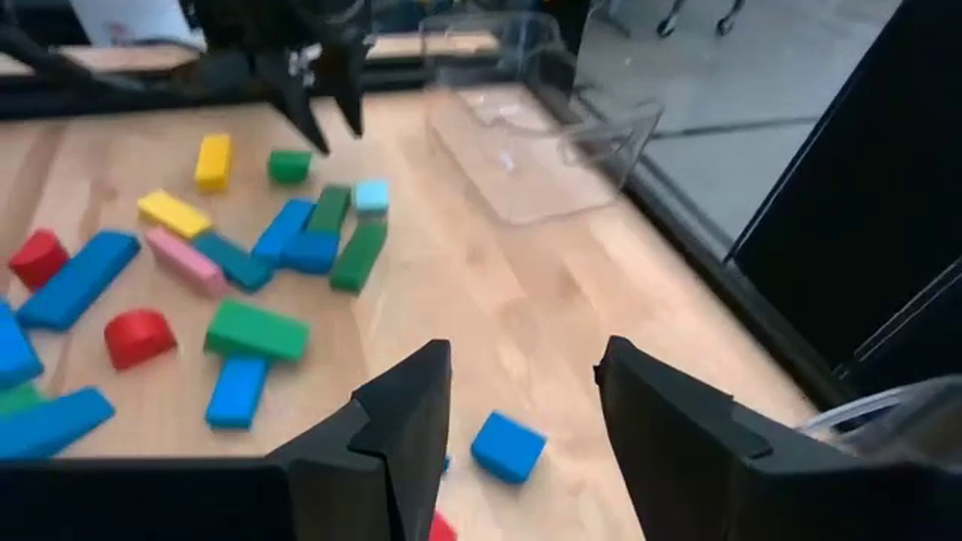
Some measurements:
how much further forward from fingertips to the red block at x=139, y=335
Still 7.3in.
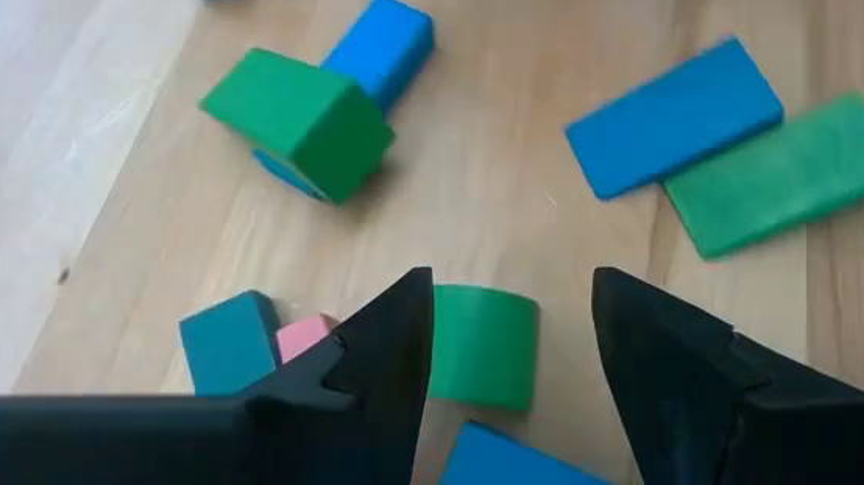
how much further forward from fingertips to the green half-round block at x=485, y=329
Still 0.8in.
